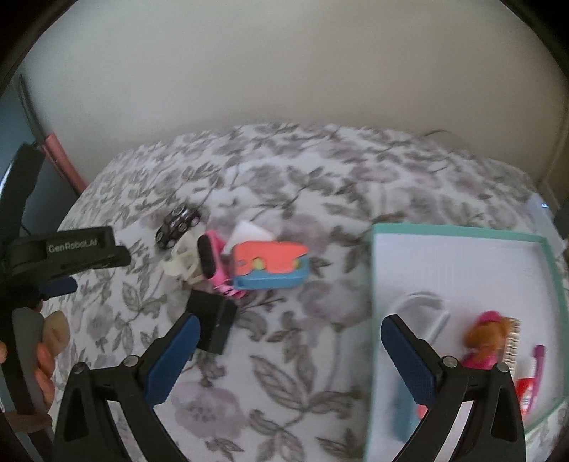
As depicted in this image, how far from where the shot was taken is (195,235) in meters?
0.265

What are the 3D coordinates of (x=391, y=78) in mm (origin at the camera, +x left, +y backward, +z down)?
(-192, -279, -321)

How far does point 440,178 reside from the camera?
0.834ft

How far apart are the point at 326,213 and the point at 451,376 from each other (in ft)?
0.705

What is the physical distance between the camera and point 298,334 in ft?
0.589

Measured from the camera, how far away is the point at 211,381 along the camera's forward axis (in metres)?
0.164

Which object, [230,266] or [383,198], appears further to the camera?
[383,198]

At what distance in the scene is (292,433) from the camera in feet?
0.431

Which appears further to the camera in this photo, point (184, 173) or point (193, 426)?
point (184, 173)

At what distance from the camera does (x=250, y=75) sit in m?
0.352

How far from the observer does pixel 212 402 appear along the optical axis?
0.499 ft

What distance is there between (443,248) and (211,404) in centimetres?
27.7

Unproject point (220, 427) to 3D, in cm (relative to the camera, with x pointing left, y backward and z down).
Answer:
(6.0, -13.8, 15.5)

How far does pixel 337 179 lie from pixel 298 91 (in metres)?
0.253

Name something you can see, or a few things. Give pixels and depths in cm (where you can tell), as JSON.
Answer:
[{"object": "red bottle", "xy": [527, 389]}, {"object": "pink cap", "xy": [490, 316]}, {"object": "gold patterned bar", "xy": [512, 343]}, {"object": "teal-rimmed tray", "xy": [458, 233], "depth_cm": 17.8}, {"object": "magenta tube", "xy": [538, 355]}]

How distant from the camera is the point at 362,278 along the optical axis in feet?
0.650

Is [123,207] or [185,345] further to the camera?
[123,207]

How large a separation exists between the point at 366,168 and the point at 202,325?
28.1 cm
